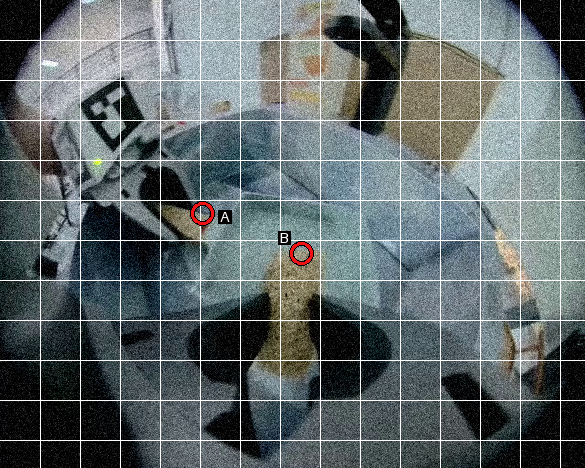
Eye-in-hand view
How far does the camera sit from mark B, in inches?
3.5
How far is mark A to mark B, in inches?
8.8
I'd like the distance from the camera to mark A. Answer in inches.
9.0
